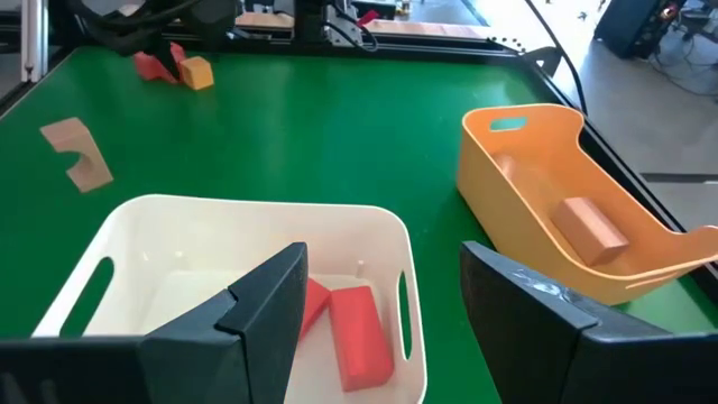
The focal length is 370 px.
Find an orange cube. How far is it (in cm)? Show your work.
Location: (198, 74)
Endpoints: (193, 57), (200, 88)
Apparent size = sqrt((200 - 193)**2 + (88 - 57)**2) = 32 px
True size ~ 4.1 cm
Depth = focal length * true size / apparent size = 370 * 4.1 / 32 = 47.4 cm
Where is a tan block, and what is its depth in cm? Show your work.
Location: (589, 228)
Endpoints: (571, 244), (604, 215)
Apparent size = sqrt((604 - 571)**2 + (244 - 215)**2) = 44 px
True size ~ 3.8 cm
Depth = focal length * true size / apparent size = 370 * 3.8 / 44 = 32.0 cm
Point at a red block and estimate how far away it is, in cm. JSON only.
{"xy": [155, 64], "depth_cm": 48.4}
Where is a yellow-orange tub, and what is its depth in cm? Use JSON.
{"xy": [539, 192], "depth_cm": 39.1}
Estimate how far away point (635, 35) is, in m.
2.69
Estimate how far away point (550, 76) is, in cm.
57.1
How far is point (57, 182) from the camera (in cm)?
35.4
